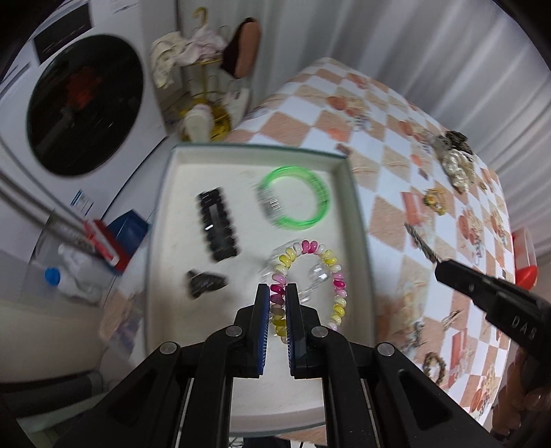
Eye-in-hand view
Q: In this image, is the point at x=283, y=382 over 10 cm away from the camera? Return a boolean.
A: true
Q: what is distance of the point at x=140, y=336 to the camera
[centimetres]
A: 16.9 cm
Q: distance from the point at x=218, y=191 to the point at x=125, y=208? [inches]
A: 32.7 in
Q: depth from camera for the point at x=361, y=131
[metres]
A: 0.327 m
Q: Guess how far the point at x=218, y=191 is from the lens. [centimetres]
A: 22.5 cm
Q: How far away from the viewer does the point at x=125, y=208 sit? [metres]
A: 0.774 m
